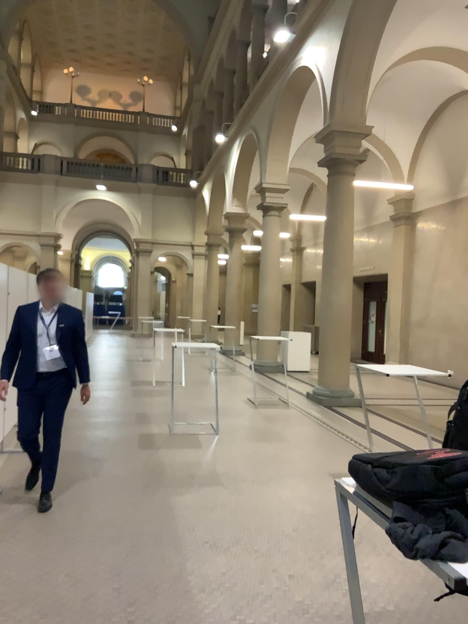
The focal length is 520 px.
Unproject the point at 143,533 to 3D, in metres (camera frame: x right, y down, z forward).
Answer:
(-0.61, 1.56, 3.57)

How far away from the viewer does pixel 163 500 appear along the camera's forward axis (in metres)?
4.19

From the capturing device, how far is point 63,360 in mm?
4051

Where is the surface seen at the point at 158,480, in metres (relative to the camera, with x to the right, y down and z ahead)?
(-0.66, 1.54, 4.61)

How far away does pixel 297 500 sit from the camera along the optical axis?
14.0 feet

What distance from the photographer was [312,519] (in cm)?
390

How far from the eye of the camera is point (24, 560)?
3.18m

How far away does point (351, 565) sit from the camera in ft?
6.83

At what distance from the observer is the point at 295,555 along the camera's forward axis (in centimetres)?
333

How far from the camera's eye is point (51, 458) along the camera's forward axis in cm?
407

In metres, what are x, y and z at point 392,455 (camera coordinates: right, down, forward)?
(0.41, 0.39, 1.35)

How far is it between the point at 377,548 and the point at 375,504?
8.59 feet

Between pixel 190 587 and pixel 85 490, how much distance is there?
1696mm

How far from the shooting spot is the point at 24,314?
410 cm
